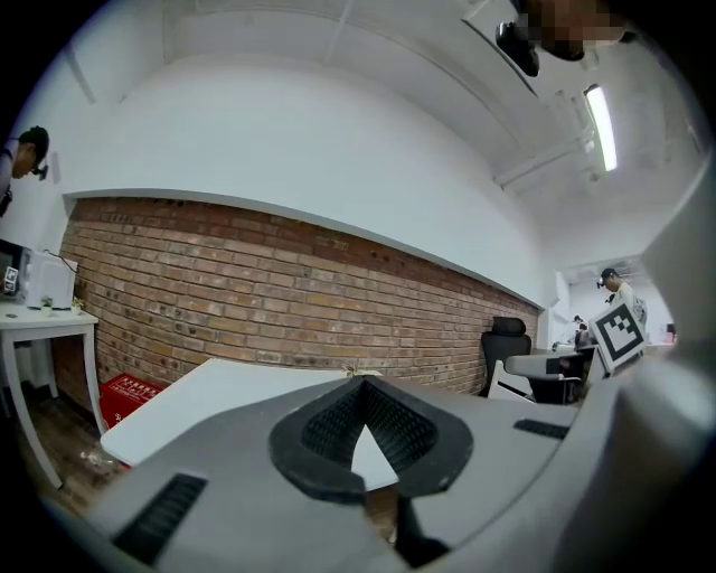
Estimate how far from the lens the surface at (378, 437) is. Answer: 8.2 centimetres
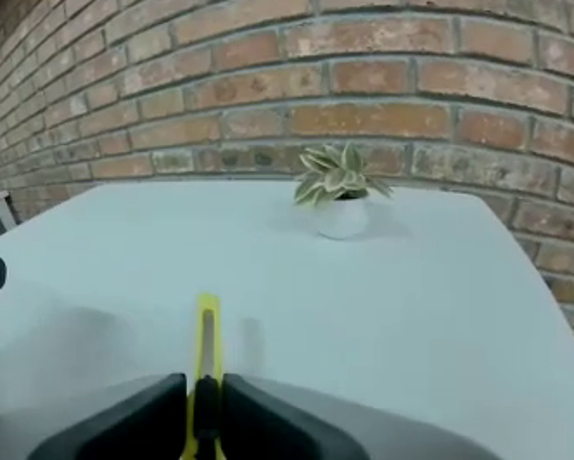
Estimate how far from the lens the surface at (274, 11) is. Answer: 33.1 centimetres
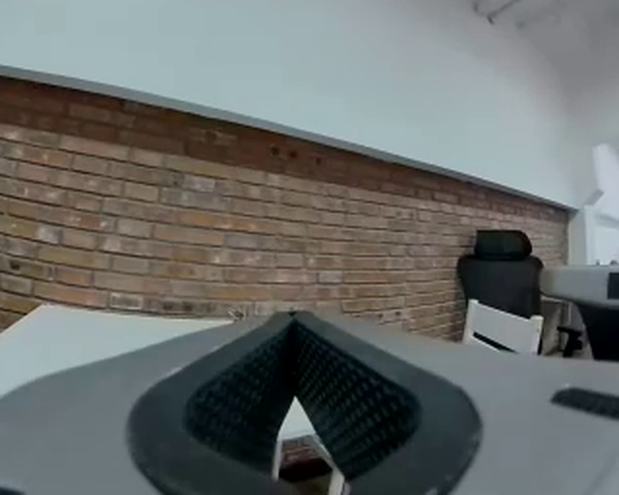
Estimate how far from the lens the surface at (474, 209) is. Answer: 163.0 centimetres
